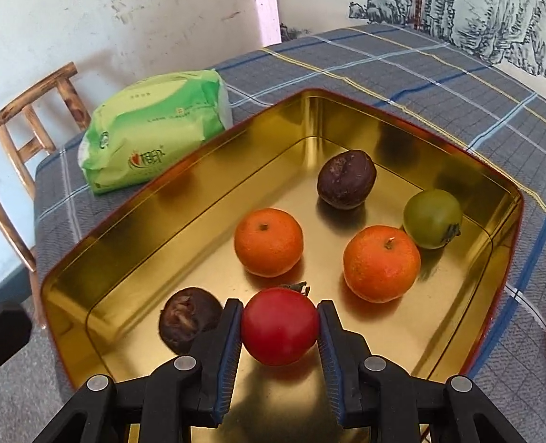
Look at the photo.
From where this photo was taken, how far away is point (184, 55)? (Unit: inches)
32.1 in.
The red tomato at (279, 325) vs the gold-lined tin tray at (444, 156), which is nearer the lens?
The red tomato.
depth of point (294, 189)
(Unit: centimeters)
21.1 cm.
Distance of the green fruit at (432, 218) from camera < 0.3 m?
Yes.
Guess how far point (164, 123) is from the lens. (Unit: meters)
0.204 m.
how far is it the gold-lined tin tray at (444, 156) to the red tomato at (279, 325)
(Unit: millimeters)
151 mm.
